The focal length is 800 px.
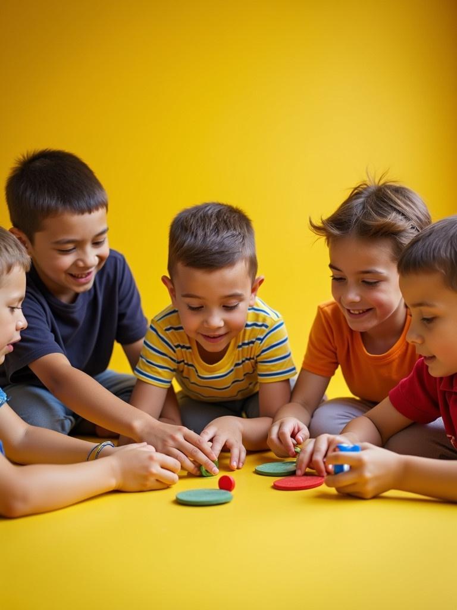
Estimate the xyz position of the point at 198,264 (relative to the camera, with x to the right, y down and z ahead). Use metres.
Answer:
(-0.06, -0.08, 1.69)

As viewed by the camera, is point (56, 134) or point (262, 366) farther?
point (56, 134)

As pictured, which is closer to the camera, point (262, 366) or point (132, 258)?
point (262, 366)

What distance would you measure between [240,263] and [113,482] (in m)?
0.55

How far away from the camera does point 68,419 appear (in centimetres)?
201

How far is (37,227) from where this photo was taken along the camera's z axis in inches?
74.8

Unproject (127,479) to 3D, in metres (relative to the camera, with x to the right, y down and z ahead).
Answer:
(-0.18, 0.31, 1.45)

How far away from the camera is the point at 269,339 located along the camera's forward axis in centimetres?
183

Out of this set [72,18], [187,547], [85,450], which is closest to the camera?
[187,547]

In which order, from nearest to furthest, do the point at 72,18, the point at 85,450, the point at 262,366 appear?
the point at 85,450 → the point at 262,366 → the point at 72,18

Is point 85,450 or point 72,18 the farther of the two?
point 72,18

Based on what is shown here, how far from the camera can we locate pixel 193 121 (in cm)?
299

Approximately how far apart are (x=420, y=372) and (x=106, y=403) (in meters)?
0.65

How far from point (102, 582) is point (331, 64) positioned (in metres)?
2.41

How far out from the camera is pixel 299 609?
38.7 inches

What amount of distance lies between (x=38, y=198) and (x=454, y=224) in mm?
990

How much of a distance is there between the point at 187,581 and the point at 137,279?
6.67ft

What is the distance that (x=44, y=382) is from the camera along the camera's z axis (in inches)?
71.2

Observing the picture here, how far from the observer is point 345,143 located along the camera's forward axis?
308 cm

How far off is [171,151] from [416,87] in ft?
3.21

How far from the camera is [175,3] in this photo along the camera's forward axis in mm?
2930

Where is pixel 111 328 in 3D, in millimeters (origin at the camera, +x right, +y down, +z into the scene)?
(-313, 63, 2141)

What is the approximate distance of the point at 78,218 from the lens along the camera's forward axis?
6.18 ft
